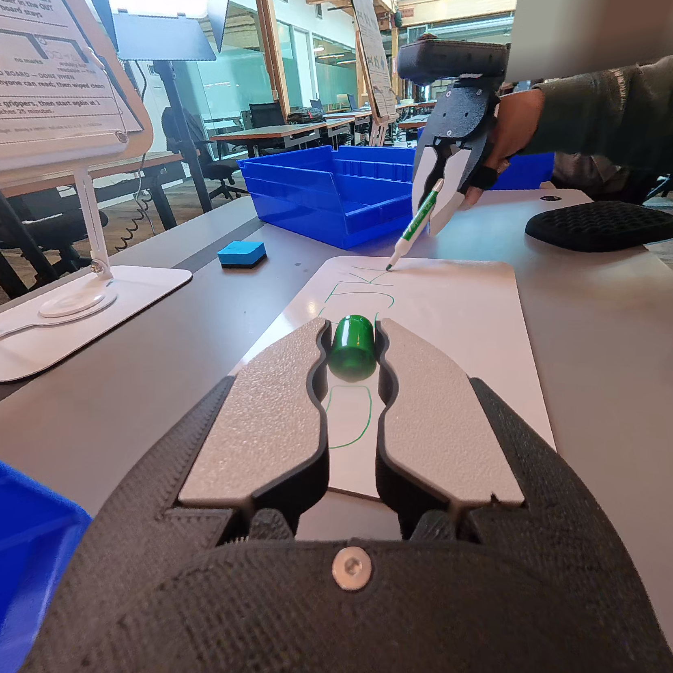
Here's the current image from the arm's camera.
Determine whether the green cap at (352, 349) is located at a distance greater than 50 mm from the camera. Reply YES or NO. YES
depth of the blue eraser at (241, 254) 443 mm
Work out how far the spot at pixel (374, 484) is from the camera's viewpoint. 175 mm
